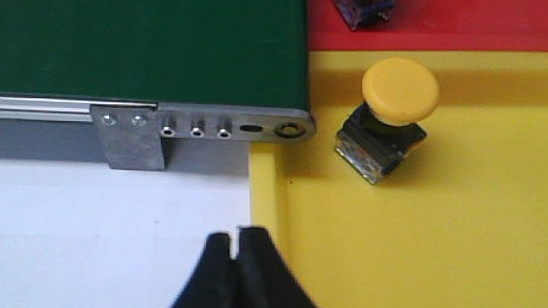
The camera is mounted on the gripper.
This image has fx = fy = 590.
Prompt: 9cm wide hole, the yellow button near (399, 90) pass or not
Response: yes

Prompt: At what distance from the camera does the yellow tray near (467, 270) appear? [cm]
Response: 32.4cm

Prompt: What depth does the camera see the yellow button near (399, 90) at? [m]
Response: 0.294m

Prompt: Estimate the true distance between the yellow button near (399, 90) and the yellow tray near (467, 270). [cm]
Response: 11.1cm

